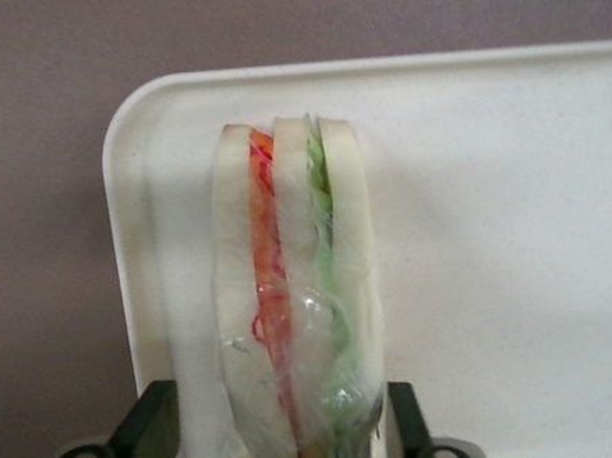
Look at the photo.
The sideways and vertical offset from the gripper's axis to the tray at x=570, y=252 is 10.3 cm right and 3.8 cm up.
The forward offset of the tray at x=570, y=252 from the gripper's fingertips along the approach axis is 4.1 cm.
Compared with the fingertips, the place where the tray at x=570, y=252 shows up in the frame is higher.
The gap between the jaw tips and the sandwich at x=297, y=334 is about 2.7 cm.
